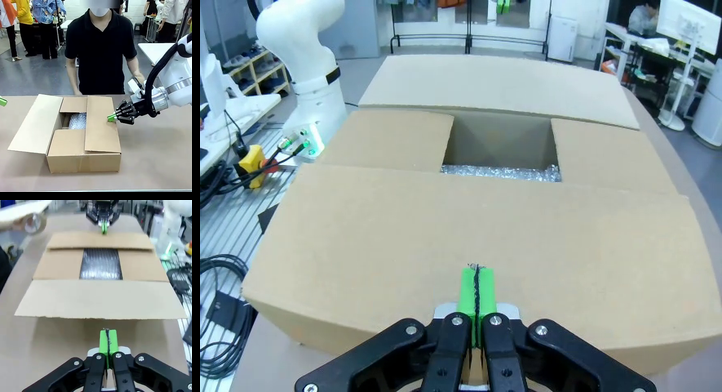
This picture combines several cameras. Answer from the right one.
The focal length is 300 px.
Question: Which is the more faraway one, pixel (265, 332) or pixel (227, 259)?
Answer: pixel (227, 259)

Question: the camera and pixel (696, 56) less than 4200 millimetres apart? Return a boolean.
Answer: true

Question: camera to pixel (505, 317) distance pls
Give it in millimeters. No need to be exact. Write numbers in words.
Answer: one hundred five millimetres

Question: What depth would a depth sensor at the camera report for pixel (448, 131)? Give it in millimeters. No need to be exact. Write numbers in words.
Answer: two hundred ninety-seven millimetres

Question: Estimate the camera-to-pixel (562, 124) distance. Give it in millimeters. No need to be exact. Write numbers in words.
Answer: three hundred six millimetres

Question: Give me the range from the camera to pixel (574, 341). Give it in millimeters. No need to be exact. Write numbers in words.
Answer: eighty-nine millimetres

